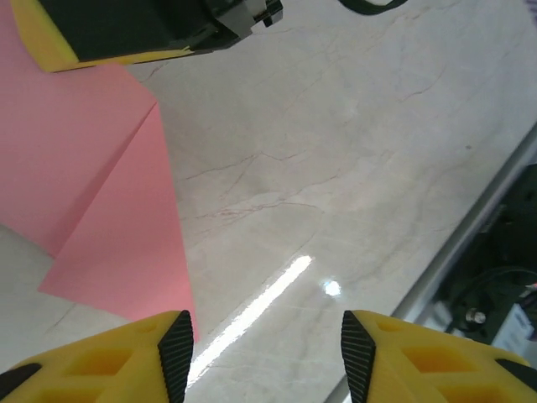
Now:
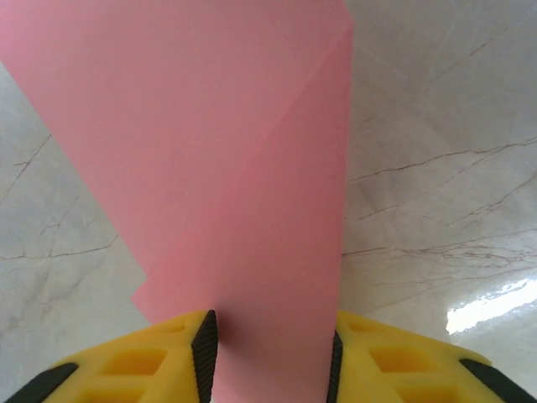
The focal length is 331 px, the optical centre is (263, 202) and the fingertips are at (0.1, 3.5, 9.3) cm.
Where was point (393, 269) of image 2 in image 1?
[191, 228]
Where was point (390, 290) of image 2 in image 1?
[192, 238]
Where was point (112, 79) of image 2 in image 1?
out of view
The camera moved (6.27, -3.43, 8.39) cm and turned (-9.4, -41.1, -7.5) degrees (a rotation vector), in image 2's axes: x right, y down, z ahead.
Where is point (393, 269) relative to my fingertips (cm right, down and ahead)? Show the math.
In image 1: (191, 228)
Lens distortion: small
Corrected for the turn = (191, 228) rotated by (9.4, 41.1, 7.5) degrees = (446, 178)
Disparity in y = 178 - 269 = -91 px
Pixels from centre = 178 - 202 = -24 px
Depth = (focal length * move down - pixels from centre * move ahead) / disparity = (331 * (-3.43) - (-24) * 8.39) / (-91) = (-1135.33 - (-201.36)) / (-91) = -933.97 / (-91) = 10.3 cm
Right of the camera = (x - centre x) * depth / focal length = (393 - 263) * 10.3 / 331 = 4.0 cm
Down from the camera = (y - centre y) * depth / focal length = (269 - 202) * 10.3 / 331 = 2.1 cm
From the fingertips = (right, down, depth) - fingertips = (4.0, 2.1, 10.3) - (0.1, 3.5, 9.3) = (3.9, -1.4, 1.0) cm
Between the fingers? no
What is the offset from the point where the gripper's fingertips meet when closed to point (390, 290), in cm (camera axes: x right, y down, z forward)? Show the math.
In image 1: (192, 238)
Lens distortion: small
Corrected for the turn = (192, 238) rotated by (9.4, 41.1, 7.5) degrees = (445, 189)
Disparity in y = 189 - 290 = -101 px
Pixels from centre = 189 - 202 = -13 px
Depth = (focal length * move down - pixels from centre * move ahead) / disparity = (331 * (-3.43) - (-13) * 8.39) / (-101) = (-1135.33 - (-109.07)) / (-101) = -1026.26 / (-101) = 10.2 cm
Right of the camera = (x - centre x) * depth / focal length = (390 - 263) * 10.2 / 331 = 3.9 cm
Down from the camera = (y - centre y) * depth / focal length = (290 - 202) * 10.2 / 331 = 2.7 cm
From the fingertips = (right, down, depth) - fingertips = (3.9, 2.7, 10.2) - (0.1, 3.5, 9.3) = (3.8, -0.8, 0.9) cm
Between the fingers? maybe
